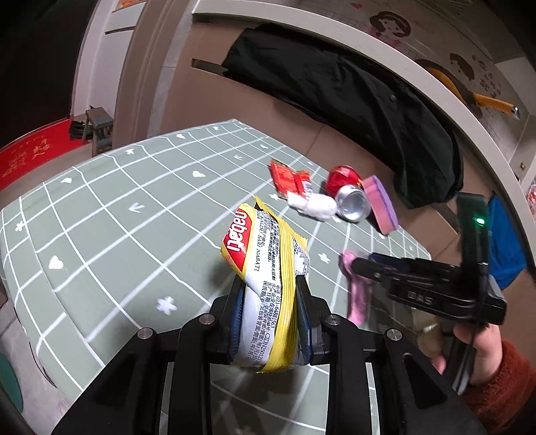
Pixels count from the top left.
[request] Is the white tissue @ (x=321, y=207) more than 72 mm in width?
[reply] nope
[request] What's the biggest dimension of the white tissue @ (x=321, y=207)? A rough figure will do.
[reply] 73 mm
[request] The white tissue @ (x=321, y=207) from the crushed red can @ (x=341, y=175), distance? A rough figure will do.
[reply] 111 mm
